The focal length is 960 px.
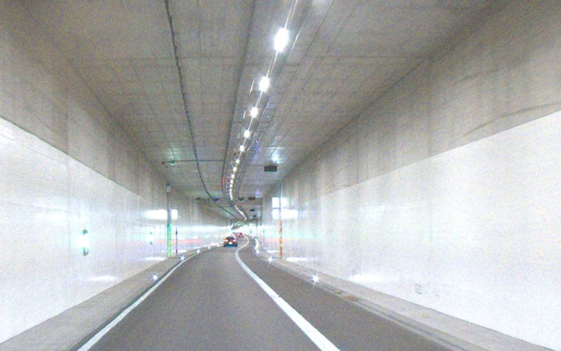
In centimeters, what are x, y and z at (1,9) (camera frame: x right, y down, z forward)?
(-393, -222, 1356)

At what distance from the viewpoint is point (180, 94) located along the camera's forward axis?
83.2 ft

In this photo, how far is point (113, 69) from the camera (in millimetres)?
21182

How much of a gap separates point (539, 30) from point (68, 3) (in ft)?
23.3

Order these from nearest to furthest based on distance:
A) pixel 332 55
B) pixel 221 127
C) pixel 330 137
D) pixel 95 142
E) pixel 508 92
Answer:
pixel 508 92, pixel 332 55, pixel 95 142, pixel 221 127, pixel 330 137

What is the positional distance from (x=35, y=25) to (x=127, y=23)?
61.3 inches

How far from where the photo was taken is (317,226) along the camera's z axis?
41.7m

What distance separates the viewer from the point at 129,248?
1364 inches

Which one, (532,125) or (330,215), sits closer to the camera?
(532,125)

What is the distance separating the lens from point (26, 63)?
15.2m

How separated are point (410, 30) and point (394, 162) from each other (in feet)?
23.0

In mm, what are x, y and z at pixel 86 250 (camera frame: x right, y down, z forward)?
(-4446, 1641, 21888)

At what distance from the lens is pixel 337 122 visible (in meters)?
32.5

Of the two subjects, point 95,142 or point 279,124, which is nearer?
point 95,142

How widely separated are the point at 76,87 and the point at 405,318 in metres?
8.63

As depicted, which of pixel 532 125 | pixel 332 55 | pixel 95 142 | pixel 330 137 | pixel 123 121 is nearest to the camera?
pixel 532 125

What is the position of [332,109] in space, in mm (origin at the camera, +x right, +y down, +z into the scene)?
(1522, -1853, 28829)

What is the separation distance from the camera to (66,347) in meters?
12.5

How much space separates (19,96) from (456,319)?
27.4 ft

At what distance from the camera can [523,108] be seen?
565 inches

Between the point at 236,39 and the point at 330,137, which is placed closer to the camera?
the point at 236,39

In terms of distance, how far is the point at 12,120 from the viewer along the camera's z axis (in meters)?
14.1

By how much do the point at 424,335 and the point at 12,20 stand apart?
7.71m
